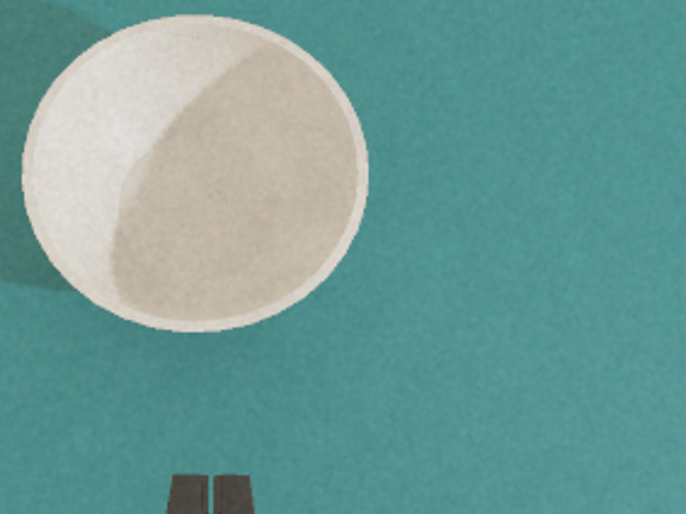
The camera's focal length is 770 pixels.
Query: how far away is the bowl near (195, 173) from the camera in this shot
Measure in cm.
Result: The camera is 25.0 centimeters from the bowl near (195, 173).
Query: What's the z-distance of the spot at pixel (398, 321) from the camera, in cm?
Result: Roughly 24.9 centimeters from the viewpoint.
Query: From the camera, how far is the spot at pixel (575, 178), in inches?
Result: The spot at pixel (575, 178) sits about 10.9 inches away.
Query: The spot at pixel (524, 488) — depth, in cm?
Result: 23.8 centimeters or so.
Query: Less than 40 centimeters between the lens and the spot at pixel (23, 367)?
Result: Yes.
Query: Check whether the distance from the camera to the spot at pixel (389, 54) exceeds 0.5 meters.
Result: No.
